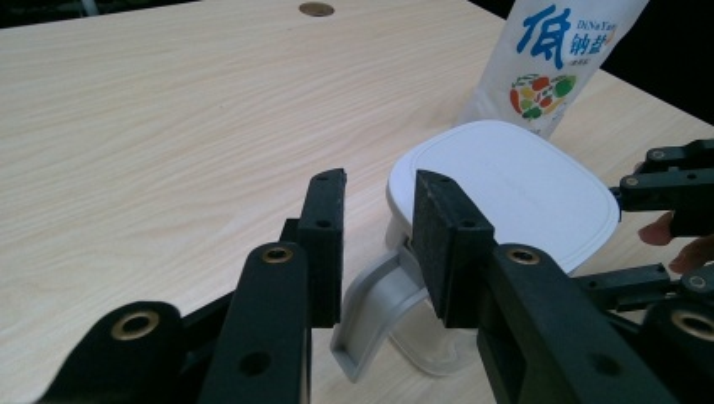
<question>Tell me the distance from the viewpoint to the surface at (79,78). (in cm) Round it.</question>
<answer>34cm.</answer>
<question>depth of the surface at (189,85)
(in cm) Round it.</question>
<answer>36cm.</answer>
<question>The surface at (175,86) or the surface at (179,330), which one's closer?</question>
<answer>The surface at (179,330).</answer>
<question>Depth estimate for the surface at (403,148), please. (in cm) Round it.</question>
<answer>33cm.</answer>
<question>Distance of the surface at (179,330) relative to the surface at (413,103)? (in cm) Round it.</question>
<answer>35cm.</answer>
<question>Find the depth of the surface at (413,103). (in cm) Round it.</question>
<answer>38cm.</answer>
